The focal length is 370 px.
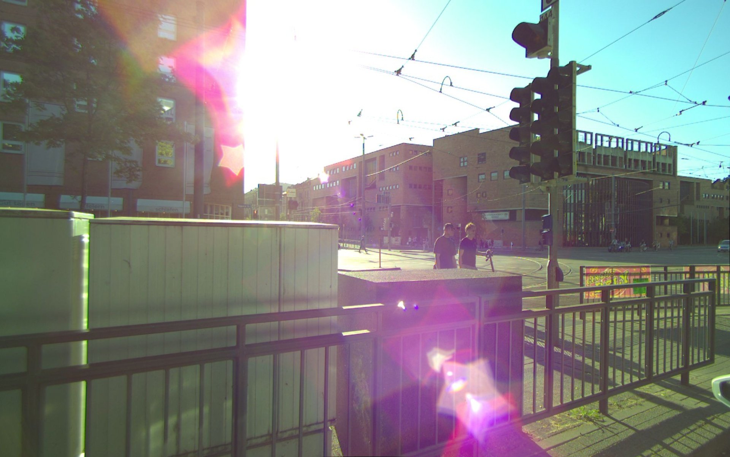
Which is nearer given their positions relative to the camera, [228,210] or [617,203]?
[228,210]

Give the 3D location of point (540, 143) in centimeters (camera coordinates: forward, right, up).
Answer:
(487, 225, 110)

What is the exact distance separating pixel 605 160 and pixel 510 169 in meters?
82.9

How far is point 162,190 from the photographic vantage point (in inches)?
990

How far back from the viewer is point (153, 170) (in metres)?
24.9

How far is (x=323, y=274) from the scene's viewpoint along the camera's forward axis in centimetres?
1419

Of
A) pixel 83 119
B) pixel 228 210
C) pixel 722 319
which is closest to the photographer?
pixel 722 319

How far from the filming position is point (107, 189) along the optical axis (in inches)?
927

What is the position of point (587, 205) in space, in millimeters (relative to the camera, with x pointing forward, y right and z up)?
(65106, 38315, 4372)

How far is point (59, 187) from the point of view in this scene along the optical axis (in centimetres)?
2250

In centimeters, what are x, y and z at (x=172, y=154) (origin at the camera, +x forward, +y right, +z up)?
(2557, -1334, 502)

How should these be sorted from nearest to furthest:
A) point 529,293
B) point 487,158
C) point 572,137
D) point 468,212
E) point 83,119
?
point 572,137 < point 529,293 < point 83,119 < point 468,212 < point 487,158

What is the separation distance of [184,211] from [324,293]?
20091mm

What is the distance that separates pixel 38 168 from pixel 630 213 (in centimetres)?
8011

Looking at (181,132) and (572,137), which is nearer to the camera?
(572,137)

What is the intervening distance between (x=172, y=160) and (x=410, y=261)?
17398 mm

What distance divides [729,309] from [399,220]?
230ft

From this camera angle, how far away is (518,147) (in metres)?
5.24

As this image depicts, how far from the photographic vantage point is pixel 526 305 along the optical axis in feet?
28.2

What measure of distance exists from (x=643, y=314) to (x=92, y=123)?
18.0m

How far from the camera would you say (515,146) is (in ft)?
17.2

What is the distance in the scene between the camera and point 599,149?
6869cm

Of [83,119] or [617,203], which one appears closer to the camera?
[83,119]
